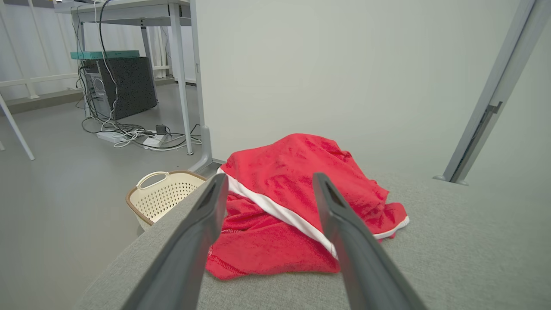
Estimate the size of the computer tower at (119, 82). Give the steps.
Actual span ≈ 40.5 cm
Opposite edges: (116, 58), (124, 117)
Span in pixels = √((124 - 116)² + (117 - 58)²) = 60 px
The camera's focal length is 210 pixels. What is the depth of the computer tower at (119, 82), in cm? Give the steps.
Distance = focal length · actual span / span in pixels = 210 · 40.5 / 60 = 141.8 cm
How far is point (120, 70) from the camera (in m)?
1.392
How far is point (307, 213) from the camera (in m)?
0.227
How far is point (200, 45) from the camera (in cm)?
82.1
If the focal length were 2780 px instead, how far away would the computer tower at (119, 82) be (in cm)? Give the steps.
Distance = focal length · actual span / span in pixels = 2780 · 40.5 / 60 = 1876.5 cm
